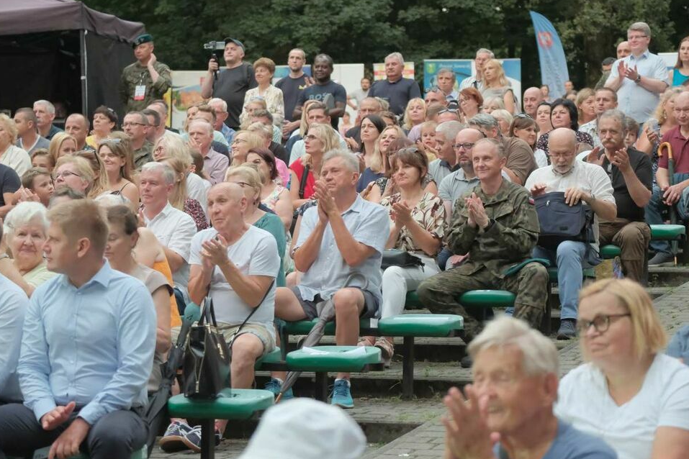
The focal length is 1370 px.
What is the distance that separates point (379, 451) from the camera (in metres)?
7.61

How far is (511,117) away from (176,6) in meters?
21.0

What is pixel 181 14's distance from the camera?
32.7 m

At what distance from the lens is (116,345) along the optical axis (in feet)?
20.9

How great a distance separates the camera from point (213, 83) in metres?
17.3

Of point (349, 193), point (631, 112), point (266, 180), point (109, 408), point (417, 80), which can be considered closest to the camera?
point (109, 408)

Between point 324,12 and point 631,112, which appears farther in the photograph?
point 324,12

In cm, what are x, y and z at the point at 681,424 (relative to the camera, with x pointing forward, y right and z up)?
(460, 113, -65)

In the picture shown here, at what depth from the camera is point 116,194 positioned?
847 cm

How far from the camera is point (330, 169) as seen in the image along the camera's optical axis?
8769 millimetres

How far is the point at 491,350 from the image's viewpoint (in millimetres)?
3882

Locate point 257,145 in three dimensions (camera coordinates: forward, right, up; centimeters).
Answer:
(1112, -71, 68)

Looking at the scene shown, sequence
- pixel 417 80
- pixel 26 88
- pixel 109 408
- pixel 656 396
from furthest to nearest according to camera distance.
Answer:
pixel 417 80
pixel 26 88
pixel 109 408
pixel 656 396

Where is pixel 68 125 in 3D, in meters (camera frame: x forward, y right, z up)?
(13.63, -2.77, 1.04)

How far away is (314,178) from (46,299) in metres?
5.23

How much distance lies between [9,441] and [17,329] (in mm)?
574

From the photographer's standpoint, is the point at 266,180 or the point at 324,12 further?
the point at 324,12

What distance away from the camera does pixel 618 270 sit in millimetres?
10718

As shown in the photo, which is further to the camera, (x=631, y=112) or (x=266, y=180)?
(x=631, y=112)

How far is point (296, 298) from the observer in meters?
8.59

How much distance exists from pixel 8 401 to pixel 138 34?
41.8 ft

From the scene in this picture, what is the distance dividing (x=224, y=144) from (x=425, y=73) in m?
8.06

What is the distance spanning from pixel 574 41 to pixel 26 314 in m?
25.2
